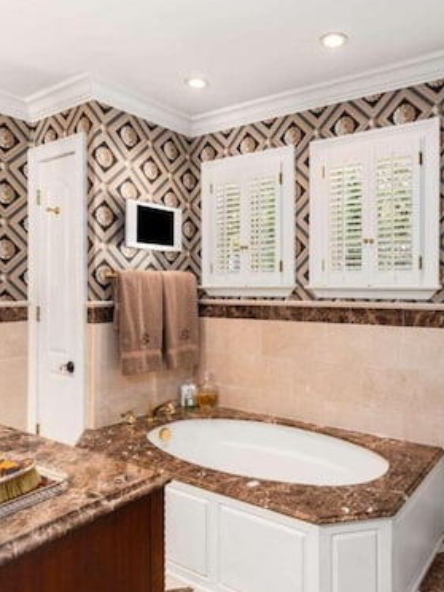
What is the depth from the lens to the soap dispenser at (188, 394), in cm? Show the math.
Edges: (188, 378), (188, 409)
Physical span across the view ≈ 21.4 cm
Apparent span = 409 - 378 = 31 px
Focal length ≈ 490 px
Distance from the camera = focal length · physical span / apparent span = 490 · 21.4 / 31 = 338.3 cm
